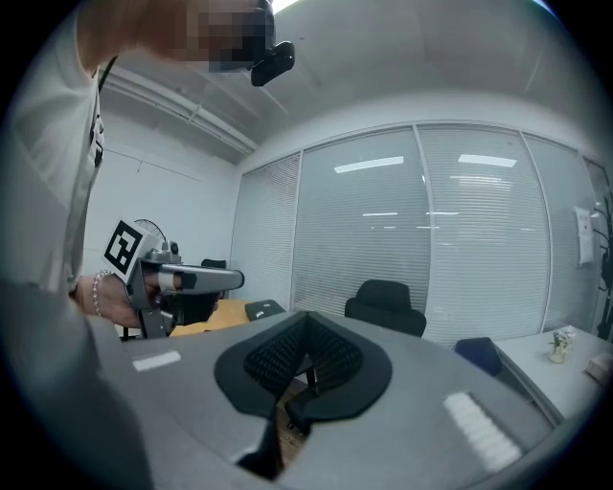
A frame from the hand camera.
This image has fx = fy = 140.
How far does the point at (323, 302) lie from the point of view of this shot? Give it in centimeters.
It's about 111.0 centimeters away.
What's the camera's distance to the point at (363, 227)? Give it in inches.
It's about 39.6 inches away.
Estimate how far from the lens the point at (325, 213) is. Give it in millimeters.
It's about 1180 millimeters away.
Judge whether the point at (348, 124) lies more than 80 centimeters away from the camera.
Yes.
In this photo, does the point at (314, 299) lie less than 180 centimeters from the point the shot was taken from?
Yes.
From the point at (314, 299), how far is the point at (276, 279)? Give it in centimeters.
About 43.8 centimeters.
